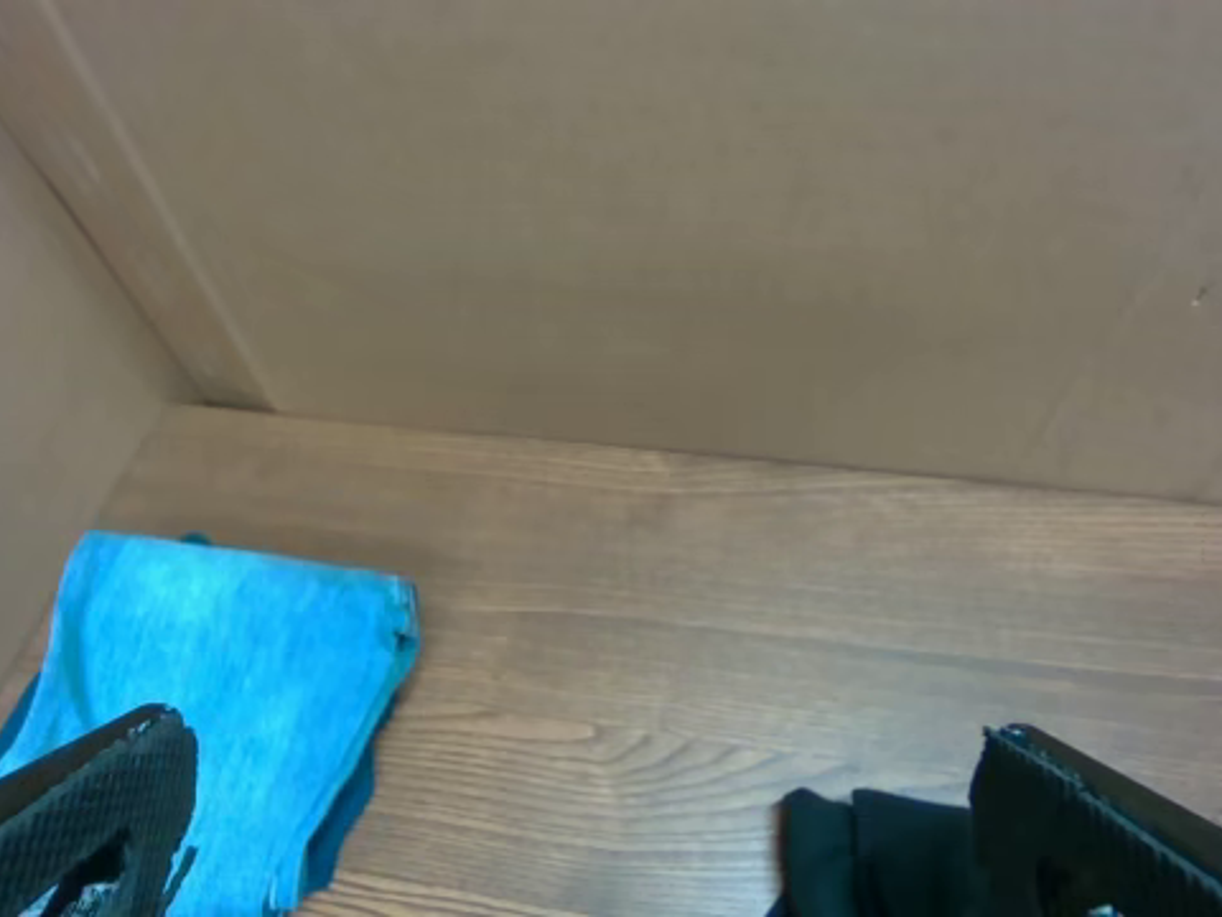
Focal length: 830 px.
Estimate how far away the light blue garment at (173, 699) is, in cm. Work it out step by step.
Real span ≈ 21.8 cm
Edge pixels: (50, 649), (351, 773)
Apparent span = √((351 − 50)² + (773 − 649)²) = 326 px
Distance from the camera = focal length × real span ÷ apparent span = 830 × 21.8 ÷ 326 = 55.5 cm
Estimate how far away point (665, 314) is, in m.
0.608
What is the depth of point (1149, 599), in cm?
63.7
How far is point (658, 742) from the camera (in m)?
0.595
